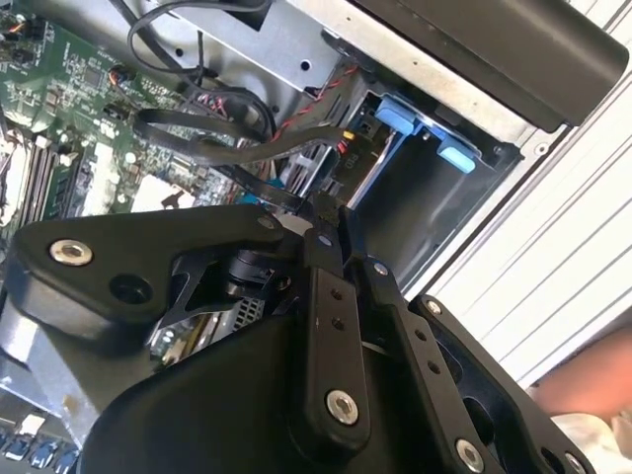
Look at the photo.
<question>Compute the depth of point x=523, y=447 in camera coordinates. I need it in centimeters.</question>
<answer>About 7.8 centimeters from the camera.</answer>
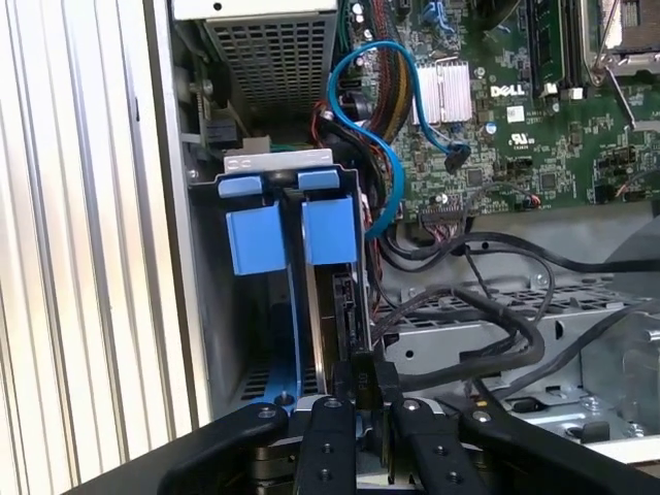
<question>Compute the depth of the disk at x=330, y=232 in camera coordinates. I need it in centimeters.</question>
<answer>About 16.8 centimeters from the camera.</answer>
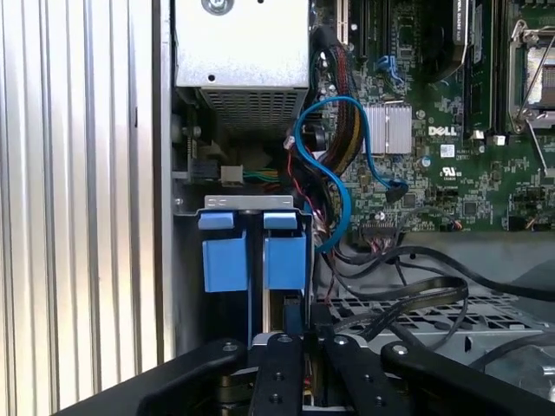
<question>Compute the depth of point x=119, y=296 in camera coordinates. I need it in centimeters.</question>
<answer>About 32.8 centimeters from the camera.</answer>
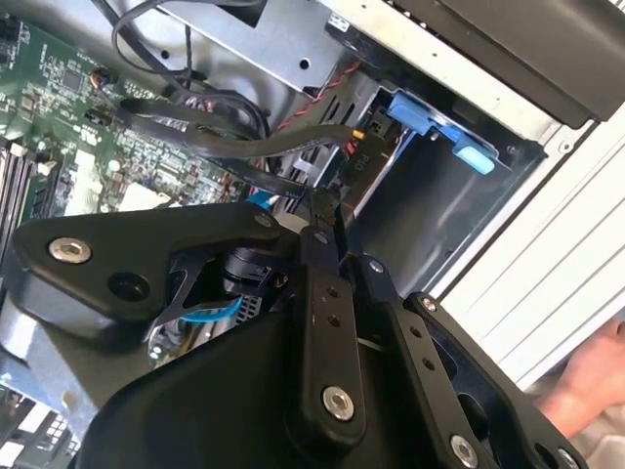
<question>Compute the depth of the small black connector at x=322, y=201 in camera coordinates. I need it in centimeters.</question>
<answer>About 14.6 centimeters from the camera.</answer>
